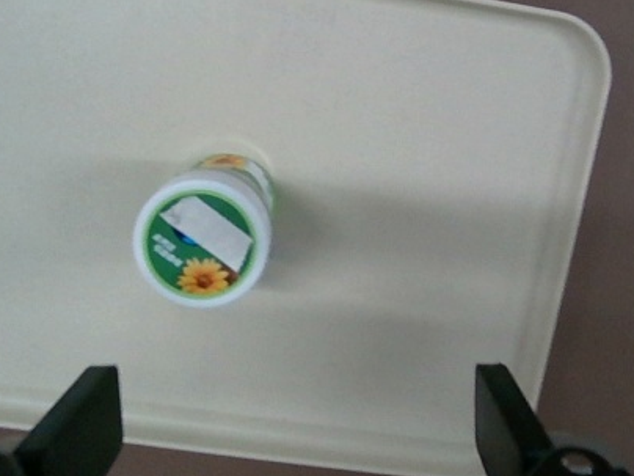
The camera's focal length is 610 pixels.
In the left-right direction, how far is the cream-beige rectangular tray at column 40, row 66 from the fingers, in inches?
5.7 in to the left, more or less.
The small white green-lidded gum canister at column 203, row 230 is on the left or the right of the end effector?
left
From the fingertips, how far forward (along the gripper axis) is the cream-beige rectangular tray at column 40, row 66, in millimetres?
It's 166 mm.
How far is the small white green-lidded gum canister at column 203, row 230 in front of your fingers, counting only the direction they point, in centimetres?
Approx. 8.6 cm.
